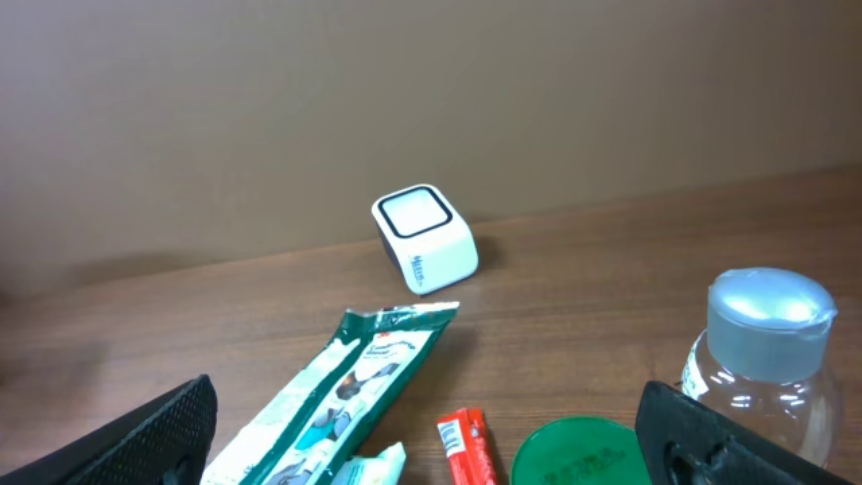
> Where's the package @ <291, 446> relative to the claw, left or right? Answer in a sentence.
With respect to the fingers, the package @ <291, 446> is located on the left.
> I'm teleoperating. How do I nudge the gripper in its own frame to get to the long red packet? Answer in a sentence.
The three-part move needed to put the fingertips on the long red packet is 2.4 centimetres to the right, 17.2 centimetres down and 14.9 centimetres forward.
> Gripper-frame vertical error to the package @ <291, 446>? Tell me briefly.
You'd move 18.3 centimetres down.
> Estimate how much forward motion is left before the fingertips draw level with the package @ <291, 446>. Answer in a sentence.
The approach-axis offset between the TCP and the package @ <291, 446> is 14.3 centimetres.
